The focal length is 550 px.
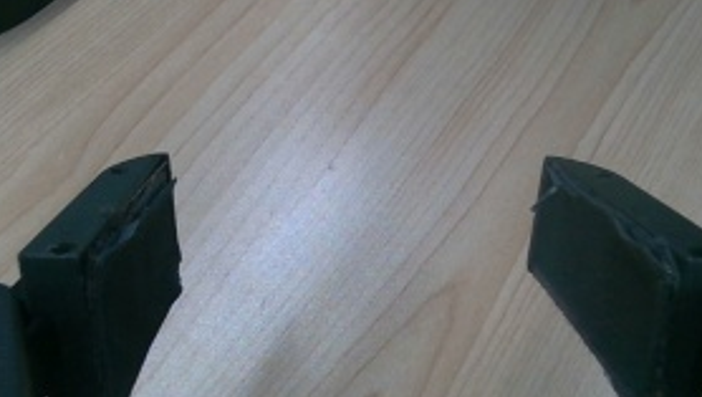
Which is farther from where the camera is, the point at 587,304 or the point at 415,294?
the point at 415,294

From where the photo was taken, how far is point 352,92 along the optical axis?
0.645 ft

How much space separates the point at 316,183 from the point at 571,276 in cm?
9.8

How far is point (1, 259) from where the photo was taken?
0.167m

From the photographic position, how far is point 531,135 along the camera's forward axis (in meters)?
0.191

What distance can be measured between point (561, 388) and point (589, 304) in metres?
0.075

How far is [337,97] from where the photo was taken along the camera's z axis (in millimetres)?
195

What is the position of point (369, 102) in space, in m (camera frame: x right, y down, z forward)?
(0.006, -0.034, 0.195)

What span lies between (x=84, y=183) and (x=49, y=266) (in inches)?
4.74

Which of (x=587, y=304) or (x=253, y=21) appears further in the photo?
(x=253, y=21)

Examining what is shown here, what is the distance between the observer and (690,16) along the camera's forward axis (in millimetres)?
216

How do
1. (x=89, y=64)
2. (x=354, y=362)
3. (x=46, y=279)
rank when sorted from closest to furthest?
(x=46, y=279), (x=354, y=362), (x=89, y=64)

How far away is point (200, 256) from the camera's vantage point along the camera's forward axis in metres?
0.169

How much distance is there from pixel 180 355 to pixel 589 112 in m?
0.158

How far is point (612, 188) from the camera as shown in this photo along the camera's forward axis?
0.309 ft

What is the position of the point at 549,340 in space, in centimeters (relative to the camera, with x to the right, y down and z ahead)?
(5.8, 4.1, 16.3)

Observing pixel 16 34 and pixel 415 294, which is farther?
pixel 16 34

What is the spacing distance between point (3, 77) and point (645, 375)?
0.710 feet

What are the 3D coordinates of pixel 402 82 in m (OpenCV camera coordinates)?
(0.018, -0.042, 0.199)

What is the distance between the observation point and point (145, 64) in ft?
0.651

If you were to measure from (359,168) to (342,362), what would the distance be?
0.063 metres

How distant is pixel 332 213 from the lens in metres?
0.177

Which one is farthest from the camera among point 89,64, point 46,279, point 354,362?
point 89,64
